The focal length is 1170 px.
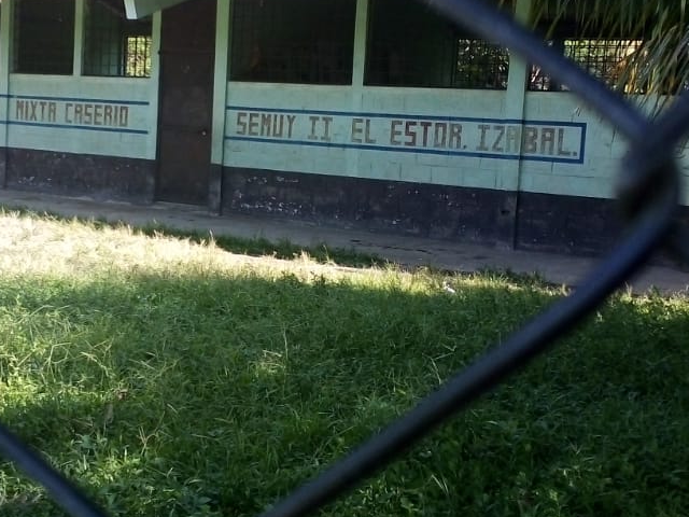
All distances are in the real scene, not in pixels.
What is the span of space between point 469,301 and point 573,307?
5.56m

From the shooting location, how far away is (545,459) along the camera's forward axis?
3595 mm

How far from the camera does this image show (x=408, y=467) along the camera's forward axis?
337 centimetres

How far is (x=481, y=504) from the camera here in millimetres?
3167

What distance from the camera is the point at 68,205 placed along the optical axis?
35.5 ft

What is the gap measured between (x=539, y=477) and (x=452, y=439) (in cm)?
29

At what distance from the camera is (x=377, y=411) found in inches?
151

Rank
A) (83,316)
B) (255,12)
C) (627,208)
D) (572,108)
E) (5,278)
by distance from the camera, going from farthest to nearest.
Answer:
(255,12) > (572,108) > (5,278) > (83,316) > (627,208)

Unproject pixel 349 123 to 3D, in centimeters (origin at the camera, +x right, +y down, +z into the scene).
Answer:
(4, -114, 989)

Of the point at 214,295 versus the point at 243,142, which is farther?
the point at 243,142

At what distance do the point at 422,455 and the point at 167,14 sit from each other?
327 inches

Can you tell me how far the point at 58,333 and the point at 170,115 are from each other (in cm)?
654

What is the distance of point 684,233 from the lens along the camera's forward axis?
0.44 m

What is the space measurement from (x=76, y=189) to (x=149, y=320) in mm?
6792

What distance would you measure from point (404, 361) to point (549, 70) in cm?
417

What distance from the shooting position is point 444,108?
9372 mm

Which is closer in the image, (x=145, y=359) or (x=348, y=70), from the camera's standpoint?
(x=145, y=359)

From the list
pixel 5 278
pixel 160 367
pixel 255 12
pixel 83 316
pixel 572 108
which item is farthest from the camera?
pixel 255 12

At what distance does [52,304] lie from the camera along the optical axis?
545 cm

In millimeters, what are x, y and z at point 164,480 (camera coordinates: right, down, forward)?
(-500, 616, 3229)

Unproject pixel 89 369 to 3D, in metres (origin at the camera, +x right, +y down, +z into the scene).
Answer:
(-0.94, 0.41, 4.28)

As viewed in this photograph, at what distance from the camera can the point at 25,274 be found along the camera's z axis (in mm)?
6359

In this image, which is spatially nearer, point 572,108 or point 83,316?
point 83,316
